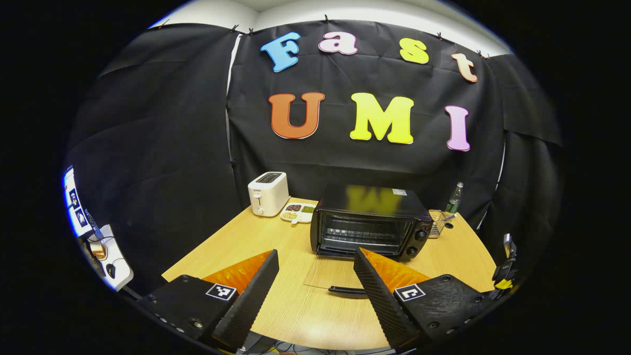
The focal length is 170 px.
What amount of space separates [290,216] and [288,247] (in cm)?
18.4

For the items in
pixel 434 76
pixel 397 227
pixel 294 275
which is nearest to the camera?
pixel 294 275

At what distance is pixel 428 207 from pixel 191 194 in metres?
1.264

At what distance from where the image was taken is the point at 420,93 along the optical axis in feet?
2.131

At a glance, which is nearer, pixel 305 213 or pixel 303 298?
pixel 303 298

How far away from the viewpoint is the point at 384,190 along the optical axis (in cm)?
50.8

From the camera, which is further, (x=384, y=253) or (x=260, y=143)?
(x=260, y=143)

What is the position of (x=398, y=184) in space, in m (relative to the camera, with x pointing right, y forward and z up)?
(0.419, 0.775, -0.037)

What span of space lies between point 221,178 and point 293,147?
1.518 feet

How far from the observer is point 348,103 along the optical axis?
29.34 inches

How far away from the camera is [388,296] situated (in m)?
0.063

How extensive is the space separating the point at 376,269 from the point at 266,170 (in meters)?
0.870

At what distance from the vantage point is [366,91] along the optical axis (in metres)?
0.712

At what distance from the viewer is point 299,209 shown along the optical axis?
2.305ft

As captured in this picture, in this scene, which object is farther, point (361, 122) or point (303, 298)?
point (361, 122)

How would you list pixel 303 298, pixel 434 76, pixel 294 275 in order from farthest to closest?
1. pixel 434 76
2. pixel 294 275
3. pixel 303 298

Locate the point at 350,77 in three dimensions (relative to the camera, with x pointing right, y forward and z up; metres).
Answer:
(0.173, 0.703, 0.580)

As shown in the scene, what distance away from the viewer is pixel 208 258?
38.7 centimetres

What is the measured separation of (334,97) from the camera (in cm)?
75.0

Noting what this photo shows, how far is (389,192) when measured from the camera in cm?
49.0

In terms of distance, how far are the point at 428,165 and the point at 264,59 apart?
1.114 m

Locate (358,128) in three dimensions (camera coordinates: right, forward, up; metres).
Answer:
(0.208, 0.770, 0.272)

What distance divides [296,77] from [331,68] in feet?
0.634
